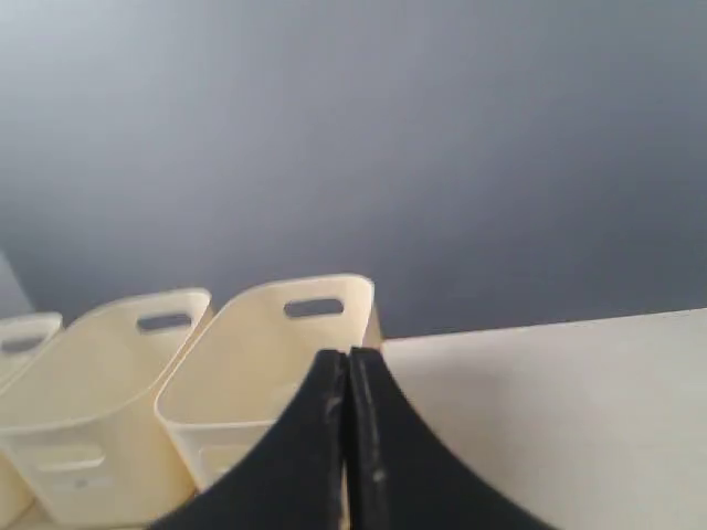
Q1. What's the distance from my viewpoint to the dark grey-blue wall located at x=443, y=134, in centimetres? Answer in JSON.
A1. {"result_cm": 87.2}

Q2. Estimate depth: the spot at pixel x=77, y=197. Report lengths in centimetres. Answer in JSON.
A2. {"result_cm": 107.6}

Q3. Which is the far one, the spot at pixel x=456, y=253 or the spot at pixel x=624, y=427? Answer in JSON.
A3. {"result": "spot at pixel x=456, y=253"}

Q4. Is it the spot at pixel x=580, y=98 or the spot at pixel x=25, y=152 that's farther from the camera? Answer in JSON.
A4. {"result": "spot at pixel x=25, y=152"}

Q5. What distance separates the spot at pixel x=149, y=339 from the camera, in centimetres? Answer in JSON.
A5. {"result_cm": 71.2}

